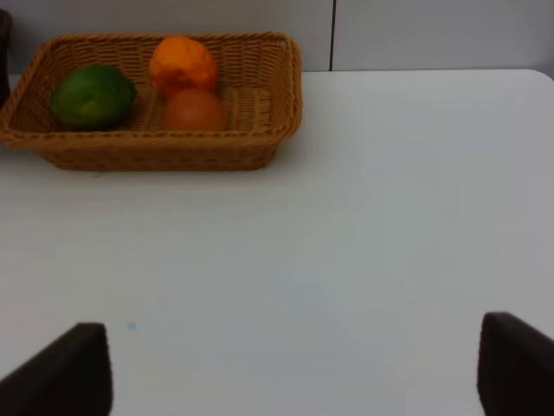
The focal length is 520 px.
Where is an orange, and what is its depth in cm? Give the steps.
Location: (183, 64)
Edge pixels: (150, 69), (215, 61)
Size in pixels = sqrt((215 - 150)^2 + (69 - 61)^2) = 65 px
Physical size: about 7.2 cm
Distance = focal length * physical size / size in pixels = 520 * 7.2 / 65 = 57.6 cm
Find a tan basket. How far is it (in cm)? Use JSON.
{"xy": [260, 87], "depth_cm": 63.9}
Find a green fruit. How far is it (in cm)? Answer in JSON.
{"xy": [93, 99], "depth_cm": 53.5}
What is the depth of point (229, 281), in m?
0.457
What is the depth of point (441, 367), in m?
0.399
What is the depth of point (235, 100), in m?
0.624
